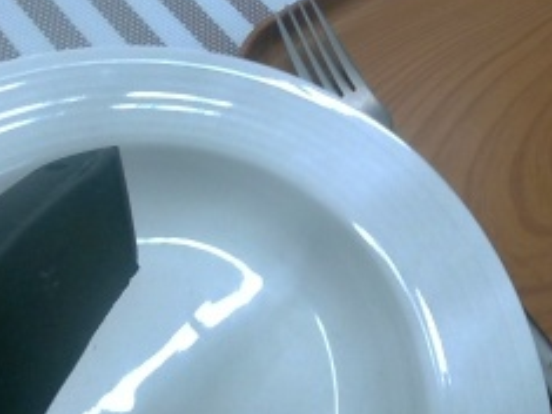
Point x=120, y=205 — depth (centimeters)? 8.6 cm
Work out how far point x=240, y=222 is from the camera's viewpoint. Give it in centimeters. 16.8 cm
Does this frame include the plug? No
